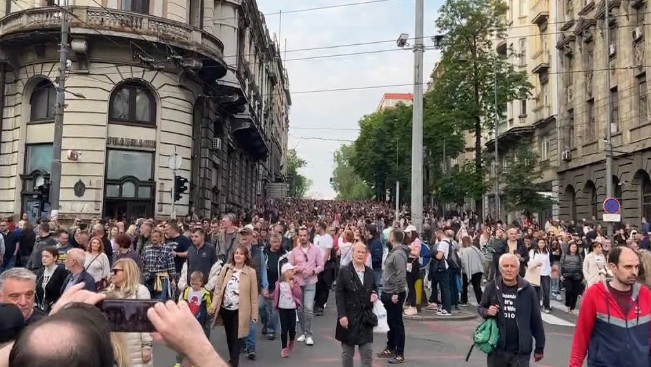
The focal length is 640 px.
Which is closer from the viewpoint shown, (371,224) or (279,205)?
(371,224)

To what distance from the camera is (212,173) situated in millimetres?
31424

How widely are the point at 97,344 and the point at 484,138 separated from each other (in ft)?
207

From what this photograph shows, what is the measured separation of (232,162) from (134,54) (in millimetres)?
15868

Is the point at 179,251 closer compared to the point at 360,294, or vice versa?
the point at 360,294

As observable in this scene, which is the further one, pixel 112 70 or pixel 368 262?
pixel 112 70

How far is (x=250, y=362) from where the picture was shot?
9.40 meters

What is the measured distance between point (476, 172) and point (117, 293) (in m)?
34.4

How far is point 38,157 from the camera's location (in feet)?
82.0

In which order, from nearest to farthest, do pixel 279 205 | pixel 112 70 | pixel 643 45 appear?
1. pixel 112 70
2. pixel 643 45
3. pixel 279 205

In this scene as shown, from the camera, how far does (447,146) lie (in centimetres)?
6016

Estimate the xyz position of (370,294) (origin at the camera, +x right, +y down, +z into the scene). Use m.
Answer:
(0.56, 1.39, 8.09)

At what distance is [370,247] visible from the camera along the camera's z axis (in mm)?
14726

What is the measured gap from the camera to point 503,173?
3622cm

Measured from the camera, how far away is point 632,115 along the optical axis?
32.4 meters

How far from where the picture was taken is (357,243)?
832cm

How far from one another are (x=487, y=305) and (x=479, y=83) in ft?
116

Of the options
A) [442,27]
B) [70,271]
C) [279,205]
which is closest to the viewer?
[70,271]

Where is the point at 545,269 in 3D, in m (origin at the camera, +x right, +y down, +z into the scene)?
(4.92, 1.93, 14.54)

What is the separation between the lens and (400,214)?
117 feet

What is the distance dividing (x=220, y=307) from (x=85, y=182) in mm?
16635

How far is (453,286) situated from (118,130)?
595 inches

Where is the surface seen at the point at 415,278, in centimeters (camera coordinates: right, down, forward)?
(188, 197, 1345)
